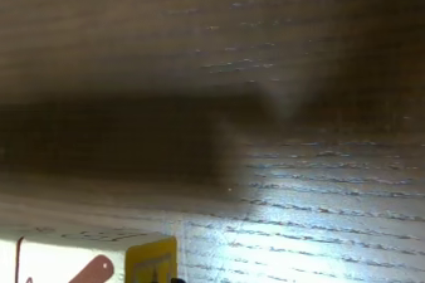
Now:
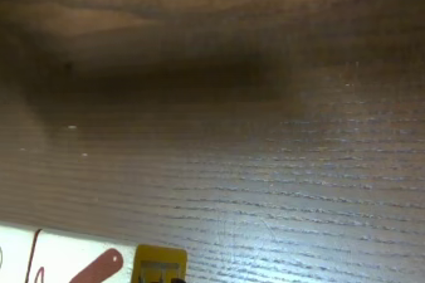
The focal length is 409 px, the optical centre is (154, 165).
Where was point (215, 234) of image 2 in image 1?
hidden
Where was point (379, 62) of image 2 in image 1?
[372, 14]
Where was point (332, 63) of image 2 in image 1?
[306, 18]
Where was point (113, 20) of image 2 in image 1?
out of view
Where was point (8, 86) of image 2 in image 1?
out of view
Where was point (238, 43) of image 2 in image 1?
out of view
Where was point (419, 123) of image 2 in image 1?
out of view
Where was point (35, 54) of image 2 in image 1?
out of view
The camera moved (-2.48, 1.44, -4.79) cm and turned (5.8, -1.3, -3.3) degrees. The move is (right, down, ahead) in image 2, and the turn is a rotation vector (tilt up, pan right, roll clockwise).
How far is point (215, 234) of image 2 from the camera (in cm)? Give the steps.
Match in image 1: hidden, so can't triangulate
Depth by eye ≈ 19.9 cm
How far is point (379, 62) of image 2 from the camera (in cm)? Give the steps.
Match in image 1: (372, 14)
Lens distortion: small
Without the rotation = (372, 14) rotated by (-5.8, 1.3, 3.3) degrees = (384, 71)
Parallax in y = 71 − 62 = 9 px, too small to triangulate
Depth by eye ≈ 15.6 cm
